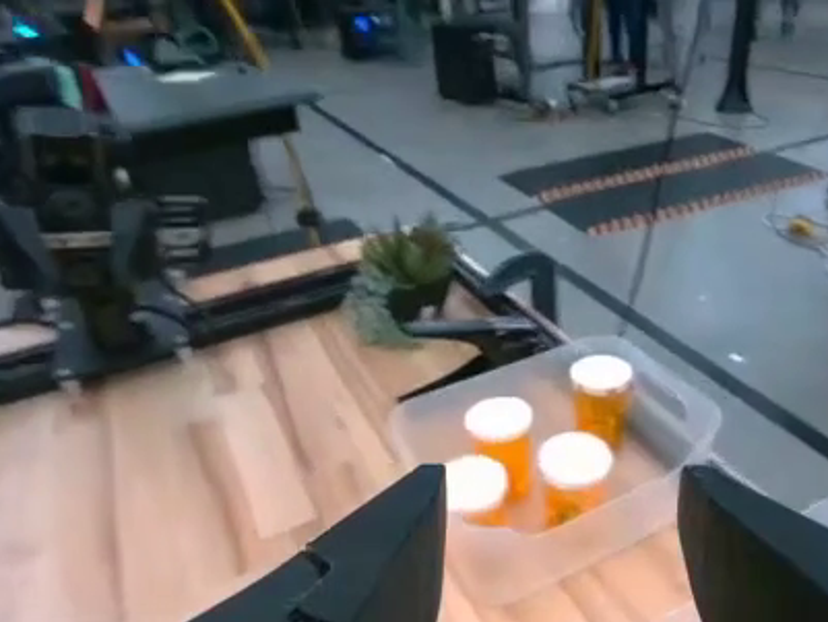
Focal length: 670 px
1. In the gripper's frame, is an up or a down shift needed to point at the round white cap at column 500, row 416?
Go down.
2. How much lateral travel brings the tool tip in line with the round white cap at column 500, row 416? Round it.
That's 2 centimeters to the left.
